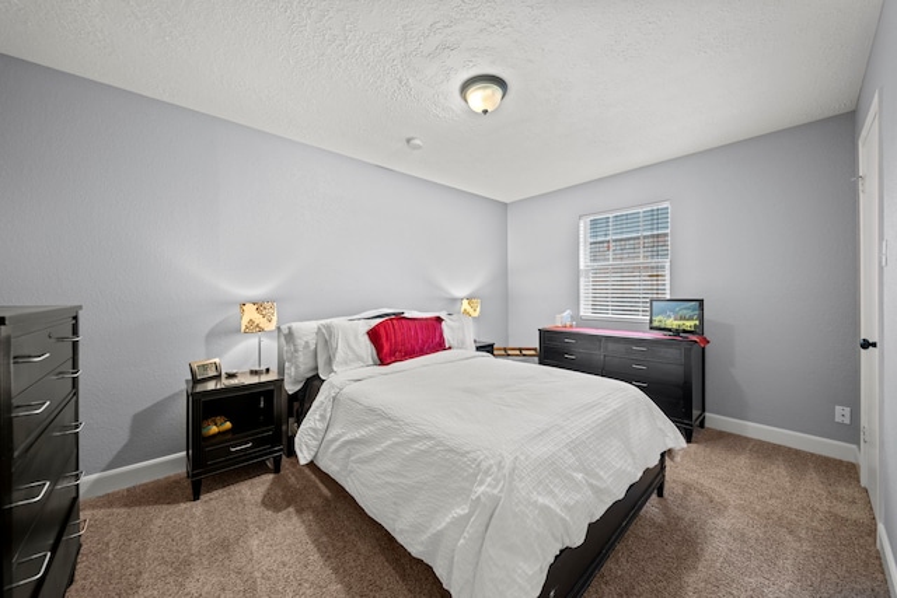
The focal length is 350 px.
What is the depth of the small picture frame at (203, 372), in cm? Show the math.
Opposite edges: (190, 373), (221, 368)
True size ~ 21.8 cm
Size in pixels = sqrt((221 - 190)**2 + (373 - 368)**2) = 31 px
Distance from the camera = focal length * true size / size in pixels = 350 * 21.8 / 31 = 246.1 cm
